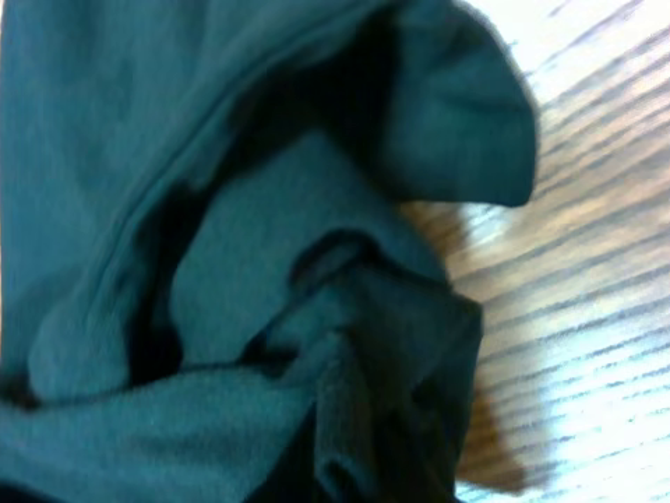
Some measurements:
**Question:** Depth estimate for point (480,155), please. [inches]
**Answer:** 4.9 inches or so.

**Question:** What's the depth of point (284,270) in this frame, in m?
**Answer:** 0.129 metres or so.

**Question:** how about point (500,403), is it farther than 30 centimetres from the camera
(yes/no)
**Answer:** no

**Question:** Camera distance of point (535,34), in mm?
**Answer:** Its depth is about 114 millimetres.

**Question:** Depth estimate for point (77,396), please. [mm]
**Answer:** 159 millimetres or so.

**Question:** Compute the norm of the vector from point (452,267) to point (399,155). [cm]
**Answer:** I get 3.7 centimetres.

